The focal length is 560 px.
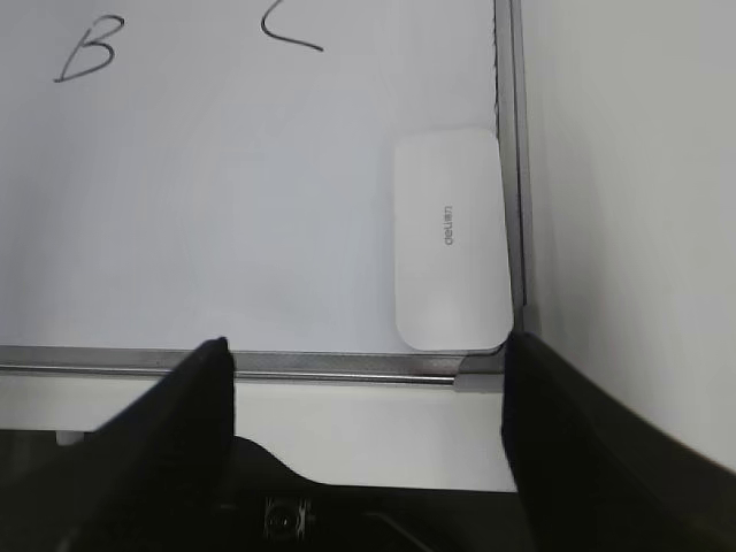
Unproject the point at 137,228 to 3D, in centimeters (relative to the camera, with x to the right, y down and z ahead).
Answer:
(-16.0, -1.8, 38.8)

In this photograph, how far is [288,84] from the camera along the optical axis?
40.4 centimetres

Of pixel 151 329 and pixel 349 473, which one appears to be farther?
pixel 151 329

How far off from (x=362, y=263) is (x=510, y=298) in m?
0.093

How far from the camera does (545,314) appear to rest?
32.3 centimetres

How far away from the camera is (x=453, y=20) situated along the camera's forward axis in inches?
15.53

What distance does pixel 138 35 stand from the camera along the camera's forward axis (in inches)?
17.69

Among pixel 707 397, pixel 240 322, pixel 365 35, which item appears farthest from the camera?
pixel 365 35

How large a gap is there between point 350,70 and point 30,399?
305mm

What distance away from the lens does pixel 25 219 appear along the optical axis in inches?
16.12

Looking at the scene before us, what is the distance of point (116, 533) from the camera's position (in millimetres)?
68

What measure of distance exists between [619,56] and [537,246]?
143 millimetres

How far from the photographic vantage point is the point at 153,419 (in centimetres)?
8.6

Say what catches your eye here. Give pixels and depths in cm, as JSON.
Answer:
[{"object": "eraser", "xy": [449, 257], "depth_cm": 31.7}]

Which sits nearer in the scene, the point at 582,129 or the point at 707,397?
the point at 707,397

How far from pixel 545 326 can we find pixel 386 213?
11.6 cm

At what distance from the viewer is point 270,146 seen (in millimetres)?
389

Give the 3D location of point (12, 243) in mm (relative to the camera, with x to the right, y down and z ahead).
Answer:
(-255, -8, 405)
